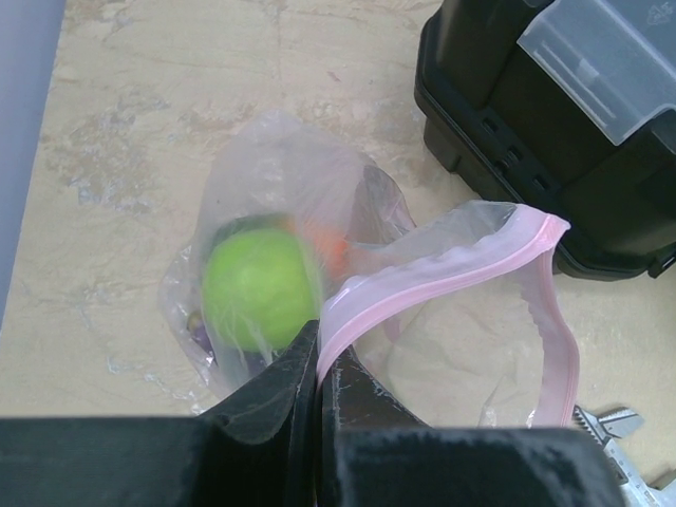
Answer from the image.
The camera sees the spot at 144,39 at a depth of 18.0 inches.
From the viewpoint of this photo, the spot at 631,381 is 14.5 inches away.
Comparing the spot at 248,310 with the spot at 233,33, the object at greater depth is the spot at 233,33.
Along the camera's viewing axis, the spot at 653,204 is 8.4 inches out.
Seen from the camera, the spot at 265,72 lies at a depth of 17.4 inches.
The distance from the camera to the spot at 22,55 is 17.5 inches.
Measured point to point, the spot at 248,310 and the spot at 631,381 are 12.5 inches apart.
